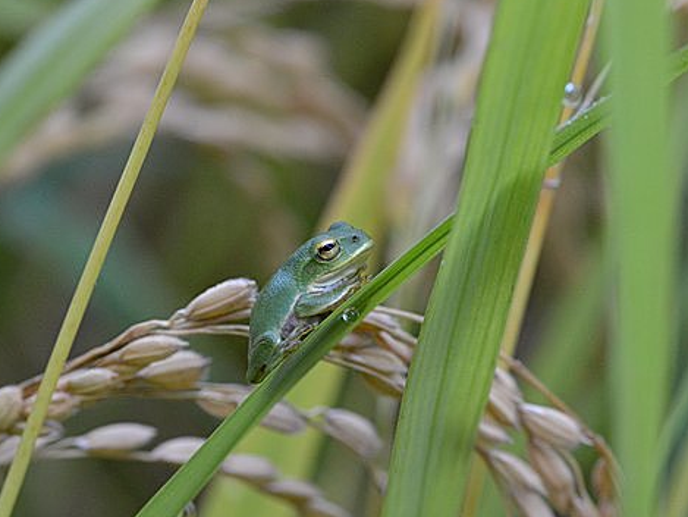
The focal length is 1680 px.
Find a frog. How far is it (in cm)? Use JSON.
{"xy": [305, 294], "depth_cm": 15.6}
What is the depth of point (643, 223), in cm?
10.2
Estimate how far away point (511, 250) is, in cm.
12.3
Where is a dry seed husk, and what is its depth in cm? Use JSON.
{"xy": [116, 438], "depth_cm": 14.7}
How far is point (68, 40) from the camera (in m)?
0.186
